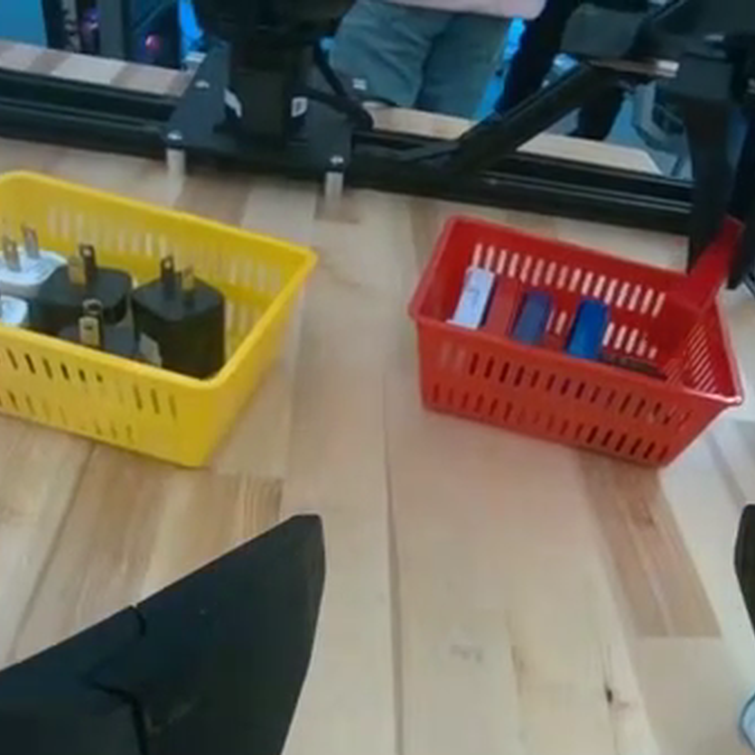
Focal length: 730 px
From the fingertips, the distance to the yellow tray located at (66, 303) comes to 0.27 m.
